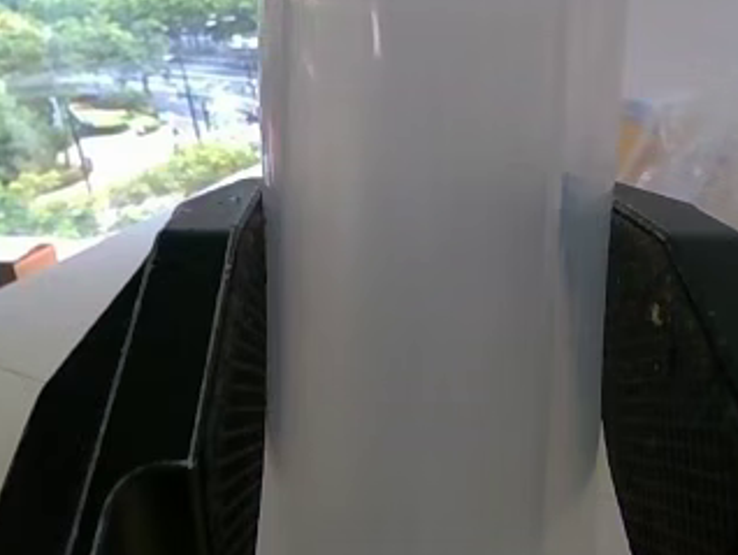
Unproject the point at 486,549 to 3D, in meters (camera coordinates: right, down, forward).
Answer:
(0.011, 0.025, 0.088)

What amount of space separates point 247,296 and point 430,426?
0.020 m

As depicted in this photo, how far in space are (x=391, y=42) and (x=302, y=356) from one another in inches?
1.19

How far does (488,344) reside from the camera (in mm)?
84

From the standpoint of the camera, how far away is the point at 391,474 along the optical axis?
0.087 metres

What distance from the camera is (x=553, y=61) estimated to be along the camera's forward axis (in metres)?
0.080

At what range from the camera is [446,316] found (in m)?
0.084

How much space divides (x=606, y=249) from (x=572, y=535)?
1.07 inches

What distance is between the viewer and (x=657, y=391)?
0.256ft

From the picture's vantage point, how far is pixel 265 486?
9.3 cm

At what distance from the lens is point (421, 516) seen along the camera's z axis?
8.8cm

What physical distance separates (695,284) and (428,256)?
0.074ft

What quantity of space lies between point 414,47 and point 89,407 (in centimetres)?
4.0

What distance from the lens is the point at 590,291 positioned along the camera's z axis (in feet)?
0.282

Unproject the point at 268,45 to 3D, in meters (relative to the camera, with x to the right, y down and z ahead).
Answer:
(-0.010, -0.022, 0.087)

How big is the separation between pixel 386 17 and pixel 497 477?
0.139ft

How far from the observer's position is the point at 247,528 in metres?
0.079

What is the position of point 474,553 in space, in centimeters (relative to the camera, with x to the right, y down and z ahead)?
(0.9, 2.5, 8.8)
